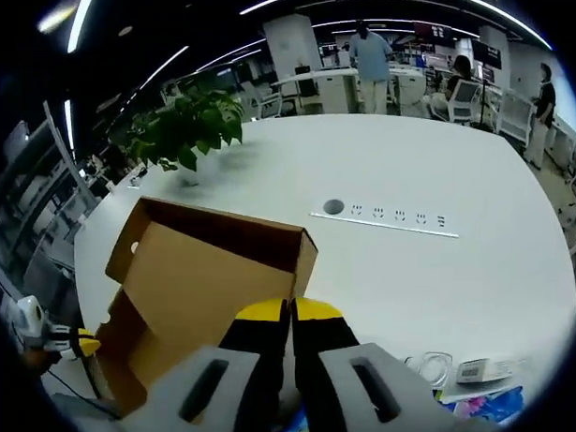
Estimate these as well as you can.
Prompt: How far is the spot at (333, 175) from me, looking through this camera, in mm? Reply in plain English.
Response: The spot at (333, 175) lies at roughly 445mm from the camera.

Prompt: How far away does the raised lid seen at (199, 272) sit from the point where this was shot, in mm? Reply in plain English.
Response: From where the picture was taken, the raised lid seen at (199, 272) is about 184mm away.

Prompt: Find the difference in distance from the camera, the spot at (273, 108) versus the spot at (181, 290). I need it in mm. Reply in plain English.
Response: The front-to-back separation from the spot at (181, 290) back to the spot at (273, 108) is 2559mm.

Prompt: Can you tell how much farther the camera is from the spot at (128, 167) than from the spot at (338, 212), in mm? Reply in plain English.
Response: The camera's distance to the spot at (128, 167) is greater than its distance to the spot at (338, 212) by 3492mm.

